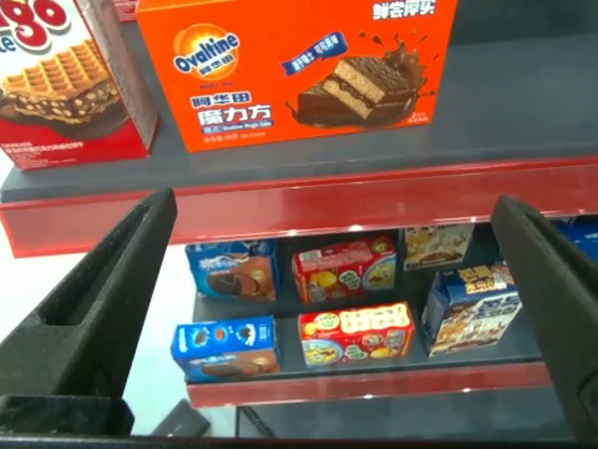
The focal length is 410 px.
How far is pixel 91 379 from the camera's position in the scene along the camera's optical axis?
7.7 cm

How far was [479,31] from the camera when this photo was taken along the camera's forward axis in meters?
0.27

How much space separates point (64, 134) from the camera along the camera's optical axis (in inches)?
8.44

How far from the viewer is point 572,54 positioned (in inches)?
10.56

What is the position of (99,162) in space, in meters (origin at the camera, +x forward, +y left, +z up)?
(0.231, 0.113, 0.035)

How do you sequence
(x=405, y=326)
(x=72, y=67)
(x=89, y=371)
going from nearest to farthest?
1. (x=89, y=371)
2. (x=72, y=67)
3. (x=405, y=326)

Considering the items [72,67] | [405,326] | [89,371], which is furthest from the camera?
[405,326]

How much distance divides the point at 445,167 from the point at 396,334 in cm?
29.0

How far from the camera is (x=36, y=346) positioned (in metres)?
0.07

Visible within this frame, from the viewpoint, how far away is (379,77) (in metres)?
0.21

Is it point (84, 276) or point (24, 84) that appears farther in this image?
point (24, 84)

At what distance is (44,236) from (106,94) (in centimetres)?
9.1

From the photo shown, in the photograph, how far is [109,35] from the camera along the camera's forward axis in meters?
0.19

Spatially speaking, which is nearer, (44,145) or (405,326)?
(44,145)

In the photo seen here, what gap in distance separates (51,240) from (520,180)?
264 mm

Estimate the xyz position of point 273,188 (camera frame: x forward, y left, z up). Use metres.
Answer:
(0.220, 0.013, 0.019)

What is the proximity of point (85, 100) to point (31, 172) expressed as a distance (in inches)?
2.46

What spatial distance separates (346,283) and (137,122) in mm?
366

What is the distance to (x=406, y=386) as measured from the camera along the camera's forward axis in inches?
19.53

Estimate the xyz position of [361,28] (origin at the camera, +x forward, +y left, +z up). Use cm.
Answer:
(19.6, -3.0, 9.4)

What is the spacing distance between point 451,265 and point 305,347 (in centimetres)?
24.4

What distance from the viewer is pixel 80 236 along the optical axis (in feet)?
0.76

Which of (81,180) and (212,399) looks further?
(212,399)
